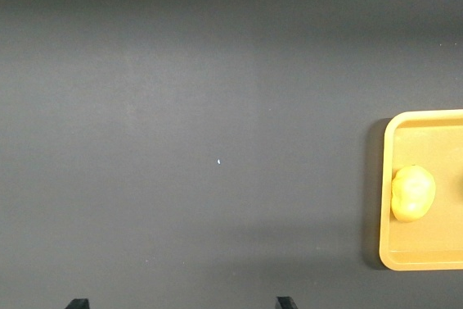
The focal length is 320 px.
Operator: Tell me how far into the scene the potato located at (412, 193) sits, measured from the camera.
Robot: Somewhere near 0.493 meters.
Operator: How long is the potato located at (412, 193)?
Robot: I'd say 0.091 meters.
